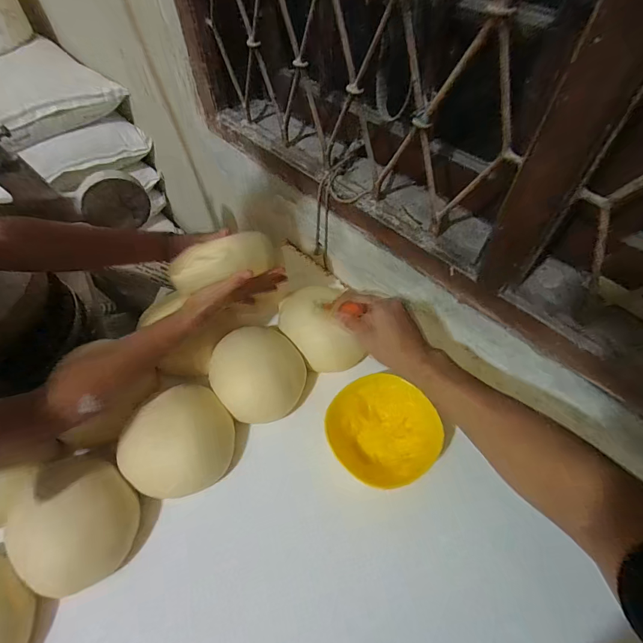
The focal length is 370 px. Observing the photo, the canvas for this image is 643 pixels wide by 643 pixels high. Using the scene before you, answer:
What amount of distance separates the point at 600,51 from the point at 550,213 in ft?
0.46

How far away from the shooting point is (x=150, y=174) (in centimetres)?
128.3

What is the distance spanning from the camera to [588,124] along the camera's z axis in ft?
1.04

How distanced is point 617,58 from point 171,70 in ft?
2.78

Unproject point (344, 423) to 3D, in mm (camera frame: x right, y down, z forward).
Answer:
(36, 159, 580)

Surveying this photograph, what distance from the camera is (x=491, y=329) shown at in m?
0.54

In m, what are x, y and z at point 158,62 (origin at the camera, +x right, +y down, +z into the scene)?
(-0.375, -0.594, 0.854)

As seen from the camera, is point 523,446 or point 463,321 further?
point 463,321

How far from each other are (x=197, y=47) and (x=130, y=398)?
2.110 feet

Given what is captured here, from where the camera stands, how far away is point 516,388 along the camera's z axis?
573 millimetres

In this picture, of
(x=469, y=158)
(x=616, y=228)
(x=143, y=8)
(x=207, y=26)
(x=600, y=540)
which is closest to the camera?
(x=600, y=540)

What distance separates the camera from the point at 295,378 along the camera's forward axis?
23.90 inches

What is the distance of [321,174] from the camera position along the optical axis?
2.095 ft

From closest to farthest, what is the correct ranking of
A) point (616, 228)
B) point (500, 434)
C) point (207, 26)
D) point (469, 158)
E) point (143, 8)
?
point (500, 434)
point (616, 228)
point (469, 158)
point (207, 26)
point (143, 8)

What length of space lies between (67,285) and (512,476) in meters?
0.89

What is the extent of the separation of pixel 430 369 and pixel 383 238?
0.25m

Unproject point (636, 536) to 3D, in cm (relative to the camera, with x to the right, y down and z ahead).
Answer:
(25.8, 17.6, 30.4)

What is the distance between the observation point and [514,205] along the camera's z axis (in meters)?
0.41

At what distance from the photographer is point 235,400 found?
1.935 ft

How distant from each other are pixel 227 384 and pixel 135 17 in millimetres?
830

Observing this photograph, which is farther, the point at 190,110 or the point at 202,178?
the point at 202,178

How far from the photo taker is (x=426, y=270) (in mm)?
568

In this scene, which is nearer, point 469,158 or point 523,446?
point 523,446
